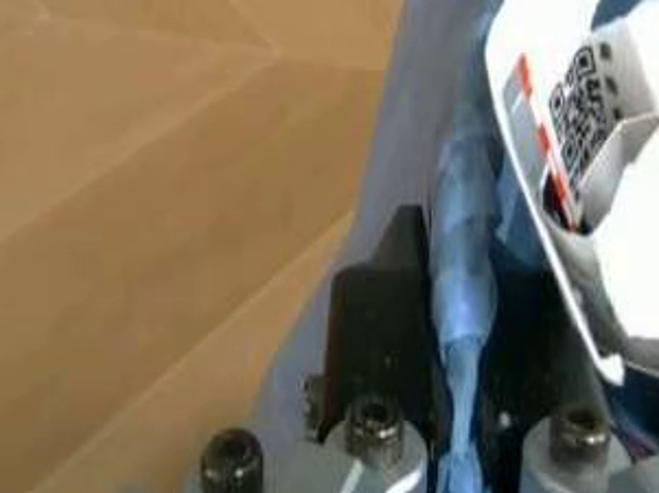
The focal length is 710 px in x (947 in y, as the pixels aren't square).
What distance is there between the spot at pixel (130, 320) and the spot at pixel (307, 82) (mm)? About 227 millimeters.
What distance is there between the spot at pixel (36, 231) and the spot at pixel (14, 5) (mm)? About 191 millimeters.
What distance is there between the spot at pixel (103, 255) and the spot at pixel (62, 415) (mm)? About 96 millimeters.
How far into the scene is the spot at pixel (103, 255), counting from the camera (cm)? About 51.9 centimeters.
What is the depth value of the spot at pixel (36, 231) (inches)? About 20.6 inches.
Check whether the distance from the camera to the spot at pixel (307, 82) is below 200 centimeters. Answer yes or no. Yes.
